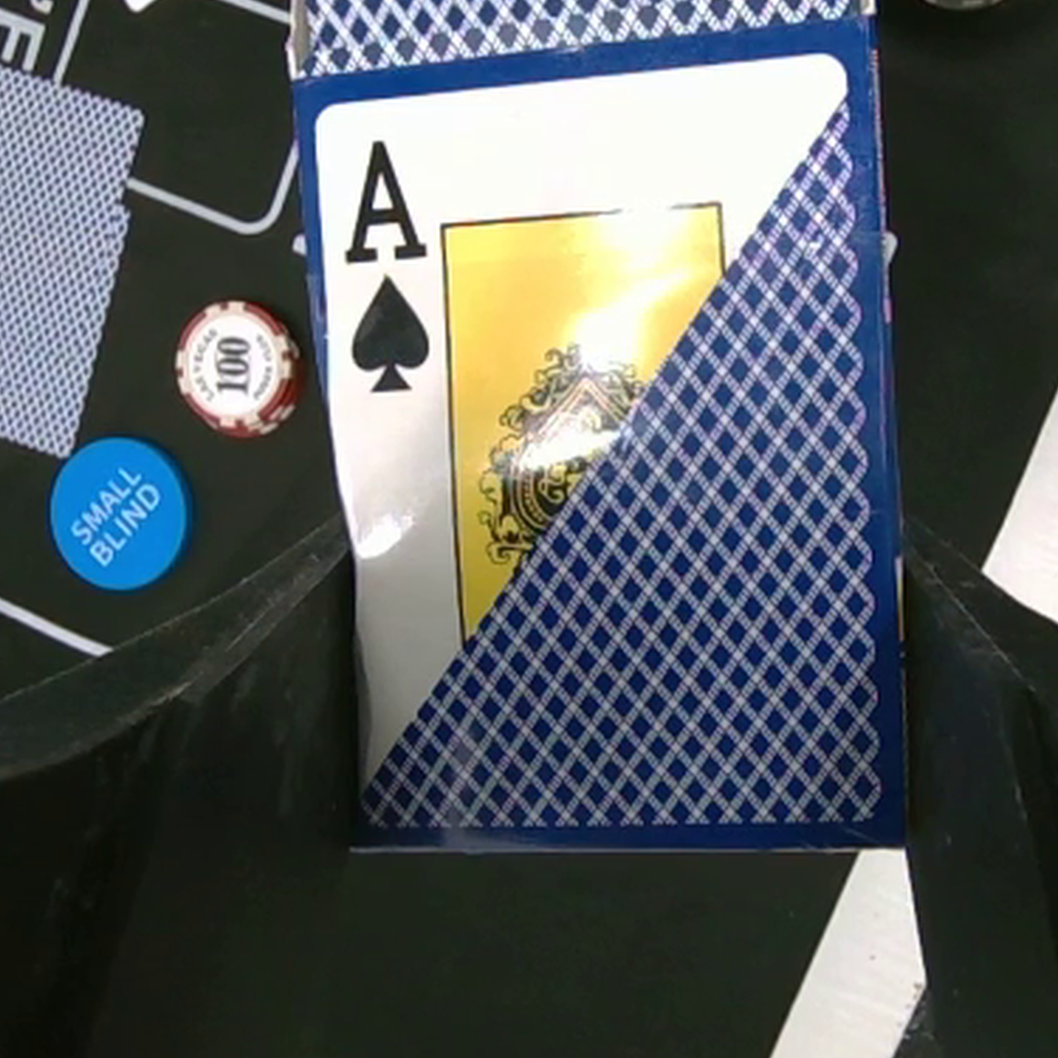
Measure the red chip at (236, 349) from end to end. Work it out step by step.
True size: about 4.3 cm
Opposite edges: (236, 300), (236, 435)
Apparent size = 435 - 300 = 135 px
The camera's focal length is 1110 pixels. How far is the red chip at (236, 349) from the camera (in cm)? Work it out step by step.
Distance from the camera = focal length * true size / apparent size = 1110 * 4.3 / 135 = 35.4 cm
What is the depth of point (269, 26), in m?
0.36
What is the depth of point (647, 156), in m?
0.12
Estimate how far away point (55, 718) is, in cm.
8.1
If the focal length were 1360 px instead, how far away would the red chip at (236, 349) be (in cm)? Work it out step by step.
Distance from the camera = focal length * true size / apparent size = 1360 * 4.3 / 135 = 43.3 cm
